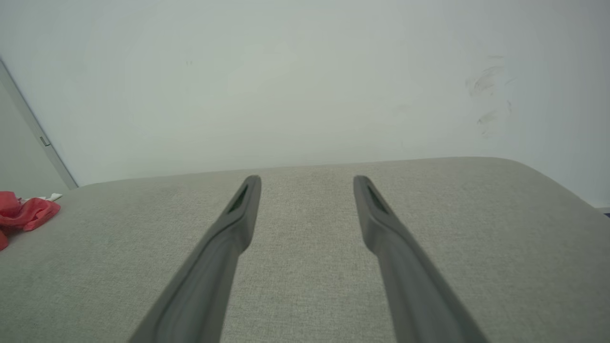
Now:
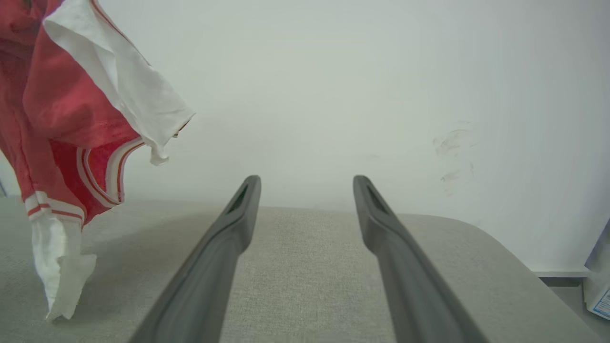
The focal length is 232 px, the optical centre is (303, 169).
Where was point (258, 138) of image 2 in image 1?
[288, 105]
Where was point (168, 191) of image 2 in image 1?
[215, 167]
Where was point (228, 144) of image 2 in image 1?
[261, 115]
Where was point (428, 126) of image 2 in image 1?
[458, 68]
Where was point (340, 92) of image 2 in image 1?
[363, 46]
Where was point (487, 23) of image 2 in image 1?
out of view
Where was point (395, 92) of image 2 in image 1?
[420, 36]
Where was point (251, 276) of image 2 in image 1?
[304, 213]
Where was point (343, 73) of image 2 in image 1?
[364, 26]
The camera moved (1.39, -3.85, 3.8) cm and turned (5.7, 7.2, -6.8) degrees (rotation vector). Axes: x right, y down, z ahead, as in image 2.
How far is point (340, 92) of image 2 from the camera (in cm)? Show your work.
Same point in image 1: (363, 46)
Lens distortion: small
Without the rotation = (363, 46) rotated by (-5.7, -7.2, 6.8) degrees = (343, 83)
Shift in y = 83 - 92 = -9 px, too small to triangulate
Depth ≈ 55.4 cm
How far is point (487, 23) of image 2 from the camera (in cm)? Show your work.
Same point in image 1: out of view, so can't triangulate
Depth ≈ 48.3 cm
